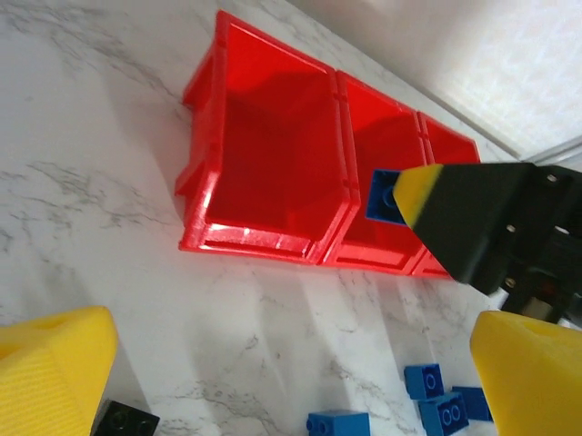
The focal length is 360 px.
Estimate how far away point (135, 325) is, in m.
0.241
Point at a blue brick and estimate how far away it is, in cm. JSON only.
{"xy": [443, 413], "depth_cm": 34.9}
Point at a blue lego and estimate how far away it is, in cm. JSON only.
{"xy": [332, 422], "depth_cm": 26.7}
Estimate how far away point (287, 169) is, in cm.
35.2
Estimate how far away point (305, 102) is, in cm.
34.3
